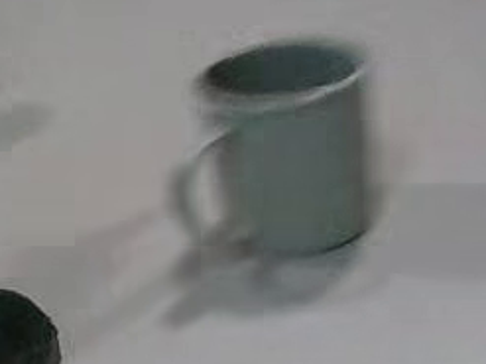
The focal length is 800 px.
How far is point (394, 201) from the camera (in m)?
0.384
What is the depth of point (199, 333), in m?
0.332
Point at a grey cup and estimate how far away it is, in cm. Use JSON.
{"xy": [284, 105], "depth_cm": 32.1}
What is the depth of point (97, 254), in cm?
39.7
